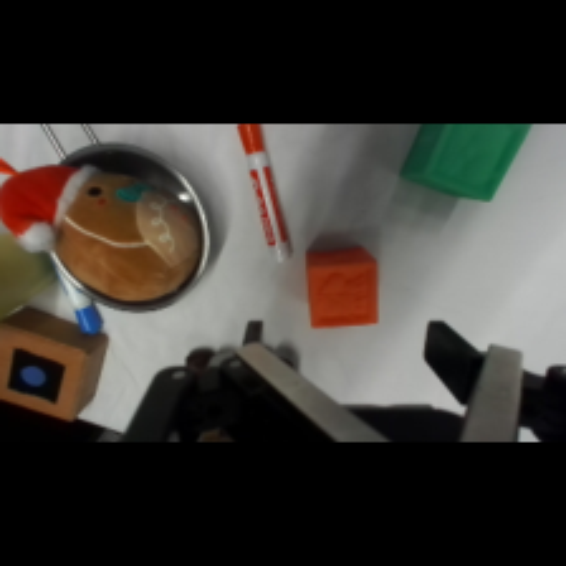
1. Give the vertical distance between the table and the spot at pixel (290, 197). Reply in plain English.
It's 0.0 cm up.
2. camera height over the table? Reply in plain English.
It's 28.8 cm up.
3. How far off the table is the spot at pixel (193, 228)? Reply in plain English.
Its height is 5.1 cm.
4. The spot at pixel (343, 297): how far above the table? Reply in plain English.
It's 5.0 cm up.
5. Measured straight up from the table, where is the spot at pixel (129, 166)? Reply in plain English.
Its height is 3.7 cm.
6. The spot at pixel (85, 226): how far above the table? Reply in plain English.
It's 8.7 cm up.
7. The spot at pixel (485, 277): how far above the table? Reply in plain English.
It's 0.0 cm up.
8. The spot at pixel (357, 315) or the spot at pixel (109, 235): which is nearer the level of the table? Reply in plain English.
The spot at pixel (357, 315) is lower.
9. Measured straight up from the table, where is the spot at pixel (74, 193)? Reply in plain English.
It's 7.9 cm up.
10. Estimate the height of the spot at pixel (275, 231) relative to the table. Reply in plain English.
It's 1.6 cm up.
